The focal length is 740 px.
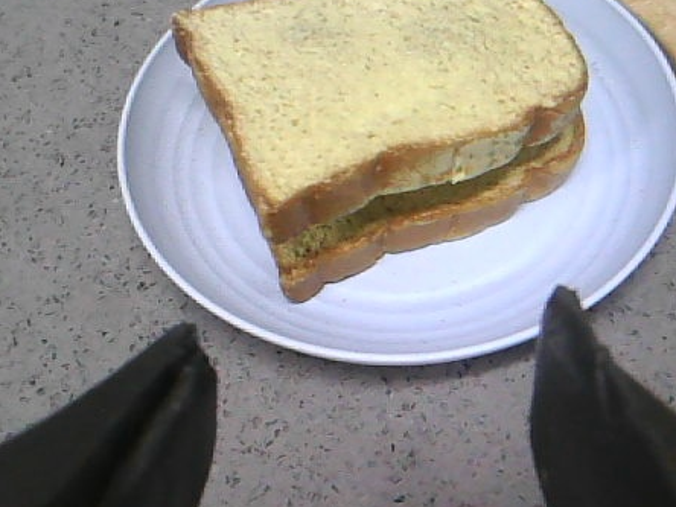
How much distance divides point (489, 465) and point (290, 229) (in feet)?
0.334

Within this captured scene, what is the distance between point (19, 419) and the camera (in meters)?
0.275

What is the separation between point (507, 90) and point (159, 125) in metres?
0.149

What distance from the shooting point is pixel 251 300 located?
0.912 ft

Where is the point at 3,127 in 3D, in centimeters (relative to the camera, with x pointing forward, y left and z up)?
(35.6, 15.4, 5.9)

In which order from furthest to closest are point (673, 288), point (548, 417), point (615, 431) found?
point (673, 288) → point (548, 417) → point (615, 431)

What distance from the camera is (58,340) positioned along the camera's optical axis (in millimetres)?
291

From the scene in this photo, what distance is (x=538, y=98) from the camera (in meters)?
0.263

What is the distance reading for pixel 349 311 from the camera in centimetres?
28.1

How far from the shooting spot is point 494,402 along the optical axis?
260 mm

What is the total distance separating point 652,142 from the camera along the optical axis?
0.290 meters

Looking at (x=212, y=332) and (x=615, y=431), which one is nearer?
(x=615, y=431)

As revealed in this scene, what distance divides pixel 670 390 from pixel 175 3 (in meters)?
0.302

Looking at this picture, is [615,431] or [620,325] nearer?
[615,431]

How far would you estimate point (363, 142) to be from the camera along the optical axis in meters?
0.250

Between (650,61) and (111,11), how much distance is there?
269 millimetres

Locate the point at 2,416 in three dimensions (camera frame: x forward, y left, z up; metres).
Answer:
(0.276, 0.117, -0.057)

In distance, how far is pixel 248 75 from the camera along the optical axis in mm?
274

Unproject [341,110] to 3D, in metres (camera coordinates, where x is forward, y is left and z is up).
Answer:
(0.260, -0.001, 0.050)

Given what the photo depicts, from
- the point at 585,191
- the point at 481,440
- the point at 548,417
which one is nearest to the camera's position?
the point at 548,417

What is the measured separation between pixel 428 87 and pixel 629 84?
10.1cm
